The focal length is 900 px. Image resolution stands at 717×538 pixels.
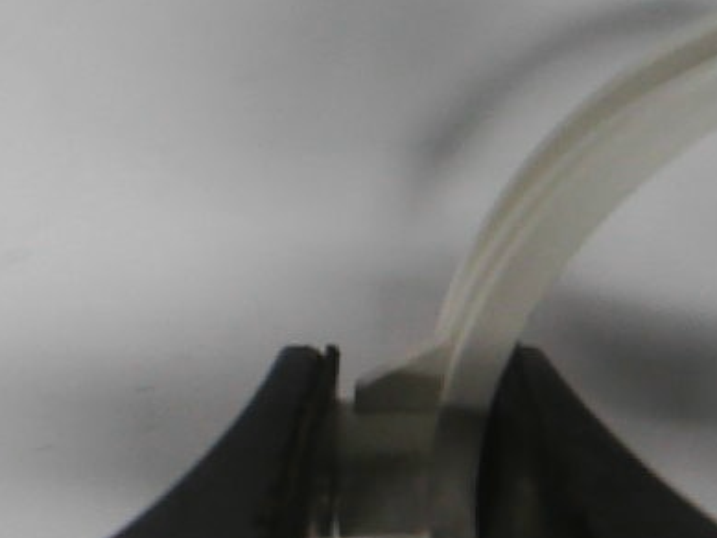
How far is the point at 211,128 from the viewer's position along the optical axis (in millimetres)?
164

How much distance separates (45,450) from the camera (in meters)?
0.175

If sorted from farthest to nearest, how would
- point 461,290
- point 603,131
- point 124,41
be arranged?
point 124,41 > point 461,290 > point 603,131

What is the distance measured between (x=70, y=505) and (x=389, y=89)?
0.098 m

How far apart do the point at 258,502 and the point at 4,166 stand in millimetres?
104

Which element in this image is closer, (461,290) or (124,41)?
(461,290)

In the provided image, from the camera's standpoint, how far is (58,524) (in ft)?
0.585

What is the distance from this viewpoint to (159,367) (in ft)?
0.568

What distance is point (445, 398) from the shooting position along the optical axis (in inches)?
4.46

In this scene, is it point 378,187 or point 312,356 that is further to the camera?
point 378,187

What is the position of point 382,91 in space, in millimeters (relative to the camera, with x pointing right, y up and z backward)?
(4, 33, -164)

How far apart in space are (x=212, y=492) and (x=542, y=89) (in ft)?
0.353

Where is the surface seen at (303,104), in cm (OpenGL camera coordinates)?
(-1.0, 3.0, -16.4)

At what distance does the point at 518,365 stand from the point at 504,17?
7.5 centimetres

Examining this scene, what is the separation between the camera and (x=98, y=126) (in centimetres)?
16.3

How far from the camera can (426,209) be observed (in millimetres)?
169

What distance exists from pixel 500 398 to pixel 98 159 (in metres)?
0.090

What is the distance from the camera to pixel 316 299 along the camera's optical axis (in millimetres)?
172

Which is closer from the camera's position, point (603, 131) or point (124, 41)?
point (603, 131)

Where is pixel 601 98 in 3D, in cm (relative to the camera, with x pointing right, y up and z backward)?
(3.3, 2.3, -11.9)

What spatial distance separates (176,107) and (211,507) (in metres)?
0.097

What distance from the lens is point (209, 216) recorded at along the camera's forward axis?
0.550ft

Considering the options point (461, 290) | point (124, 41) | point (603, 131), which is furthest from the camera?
point (124, 41)
